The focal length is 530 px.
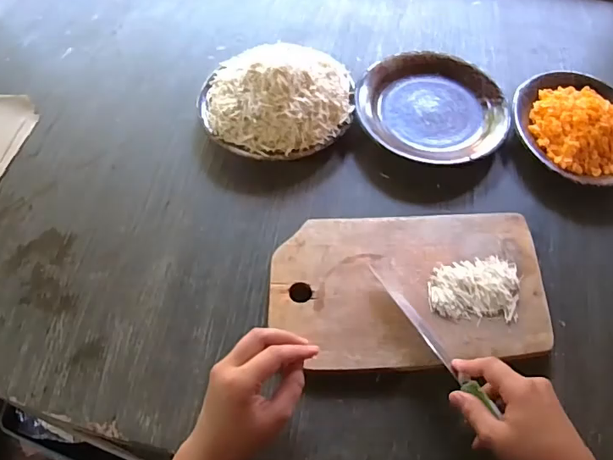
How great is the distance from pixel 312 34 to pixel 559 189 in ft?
1.348

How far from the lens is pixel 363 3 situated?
0.760 m

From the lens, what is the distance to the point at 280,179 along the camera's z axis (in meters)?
0.587

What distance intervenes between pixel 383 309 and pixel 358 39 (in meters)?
0.415

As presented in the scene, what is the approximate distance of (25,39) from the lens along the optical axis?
0.777m

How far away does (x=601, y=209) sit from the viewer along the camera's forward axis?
0.549 m

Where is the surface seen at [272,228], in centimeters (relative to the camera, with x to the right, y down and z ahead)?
(-3.6, -0.2, 55.7)

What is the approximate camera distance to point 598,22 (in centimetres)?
73.6

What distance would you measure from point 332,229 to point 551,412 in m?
0.278

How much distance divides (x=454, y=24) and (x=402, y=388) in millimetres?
539

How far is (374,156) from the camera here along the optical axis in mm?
598

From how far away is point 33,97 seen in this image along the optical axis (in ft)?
2.270

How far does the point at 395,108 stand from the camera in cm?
61.9

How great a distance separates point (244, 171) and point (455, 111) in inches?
10.52

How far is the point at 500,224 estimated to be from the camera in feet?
1.715

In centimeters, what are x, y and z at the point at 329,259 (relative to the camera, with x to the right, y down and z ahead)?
(2.3, 3.0, 51.5)

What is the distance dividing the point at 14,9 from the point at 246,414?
886 mm

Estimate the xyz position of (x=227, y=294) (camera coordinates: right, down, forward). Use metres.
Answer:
(-0.078, 0.064, 0.515)
